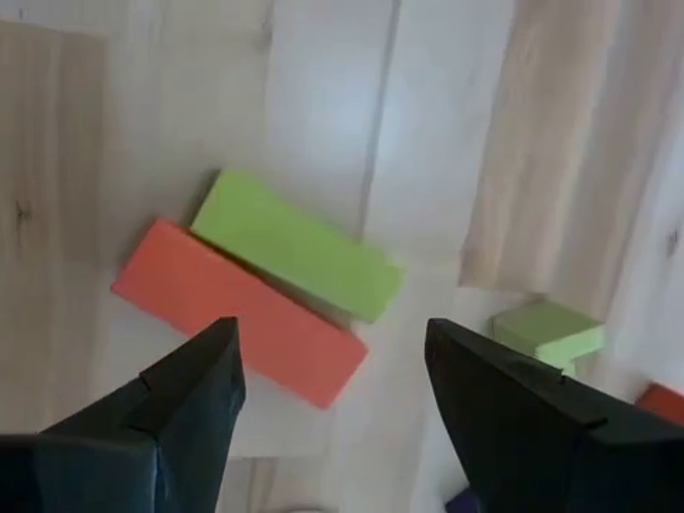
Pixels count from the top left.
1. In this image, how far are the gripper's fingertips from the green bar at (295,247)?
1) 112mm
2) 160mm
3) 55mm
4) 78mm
3) 55mm
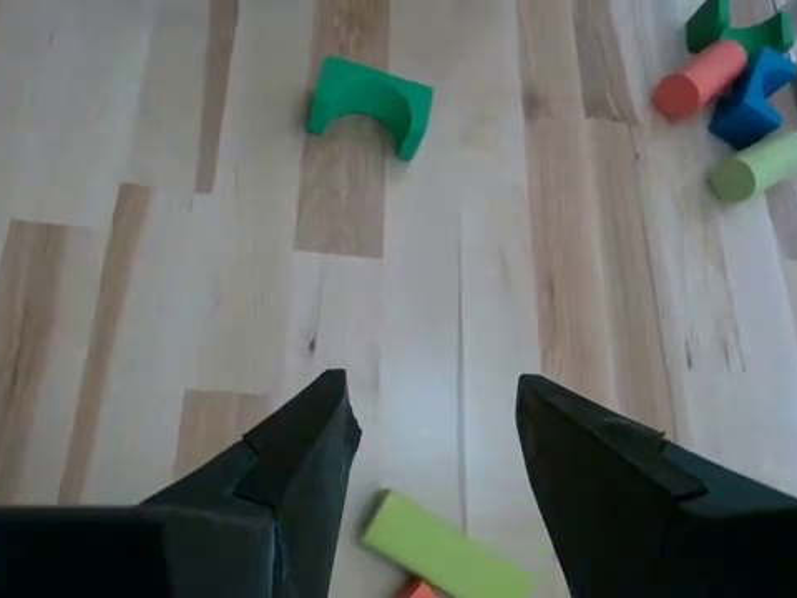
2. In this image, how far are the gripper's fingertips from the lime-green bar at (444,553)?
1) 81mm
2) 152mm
2) 152mm
